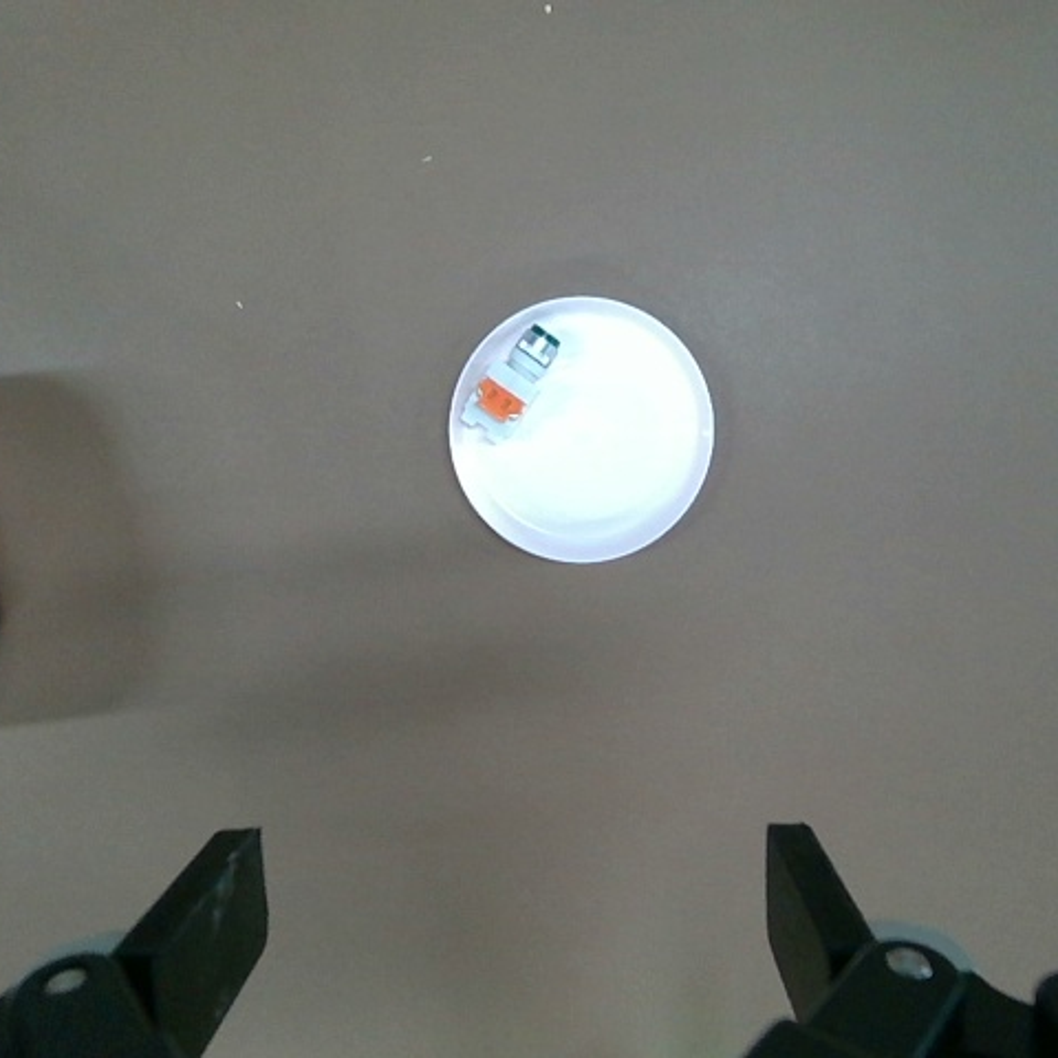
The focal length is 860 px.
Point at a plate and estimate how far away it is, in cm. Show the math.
Pixel: (611, 463)
Edges: (555, 561), (607, 301)
Size in the image = sqrt((607 - 555)**2 + (561 - 301)**2) = 265 px
Actual size ~ 18.5 cm
Distance = focal length * actual size / size in the image = 860 * 18.5 / 265 = 60.0 cm
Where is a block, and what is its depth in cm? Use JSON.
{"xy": [512, 384], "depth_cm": 58.0}
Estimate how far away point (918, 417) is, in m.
0.60
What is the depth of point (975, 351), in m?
0.60
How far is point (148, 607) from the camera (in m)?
0.63
